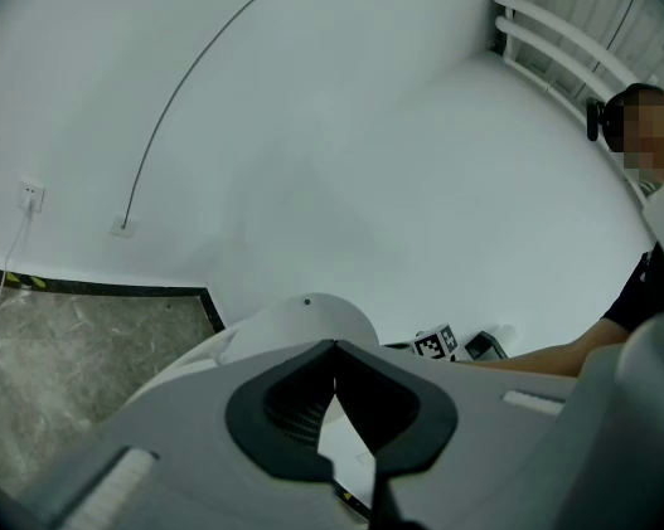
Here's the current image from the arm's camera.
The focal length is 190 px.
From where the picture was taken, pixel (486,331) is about 65.1 cm away.
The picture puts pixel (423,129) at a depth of 78.6 cm.
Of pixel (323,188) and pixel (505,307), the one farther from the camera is pixel (323,188).
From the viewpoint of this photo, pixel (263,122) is 54.7 cm away.
